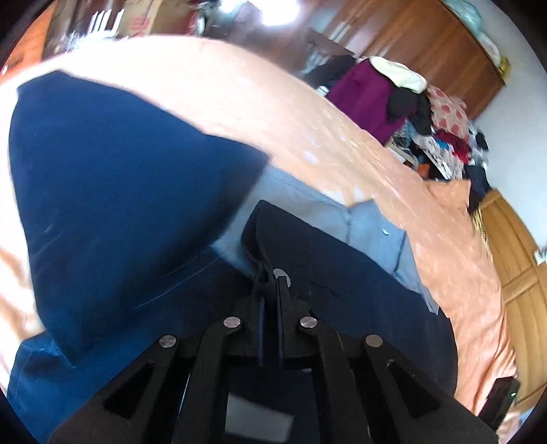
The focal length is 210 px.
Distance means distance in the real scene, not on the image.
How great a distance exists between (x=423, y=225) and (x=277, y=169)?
0.496m

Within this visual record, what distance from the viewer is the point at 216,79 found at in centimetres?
35.6

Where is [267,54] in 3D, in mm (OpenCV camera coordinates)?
(-60, -1592, 1433)

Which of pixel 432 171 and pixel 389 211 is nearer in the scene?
pixel 389 211

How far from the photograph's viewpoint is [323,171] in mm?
325

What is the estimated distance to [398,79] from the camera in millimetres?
877

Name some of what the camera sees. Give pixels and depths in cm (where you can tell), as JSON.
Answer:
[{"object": "orange bedsheet", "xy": [239, 102], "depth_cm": 33.6}, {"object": "white button", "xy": [281, 273]}, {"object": "pale blue collar", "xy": [369, 229], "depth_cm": 28.3}]

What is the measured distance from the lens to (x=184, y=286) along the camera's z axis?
0.395ft

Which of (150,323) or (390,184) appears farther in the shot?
(390,184)

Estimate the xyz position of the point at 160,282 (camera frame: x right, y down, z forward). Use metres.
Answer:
(-0.070, 0.034, 0.113)

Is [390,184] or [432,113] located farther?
[432,113]

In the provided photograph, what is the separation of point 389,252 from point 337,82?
126.2 centimetres

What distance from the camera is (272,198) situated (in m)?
0.214

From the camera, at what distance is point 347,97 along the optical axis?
1.073m

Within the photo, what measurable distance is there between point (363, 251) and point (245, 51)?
3.357 feet

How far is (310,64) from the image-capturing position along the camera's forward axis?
1344 mm

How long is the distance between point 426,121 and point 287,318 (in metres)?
1.646

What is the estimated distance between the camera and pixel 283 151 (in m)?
0.300
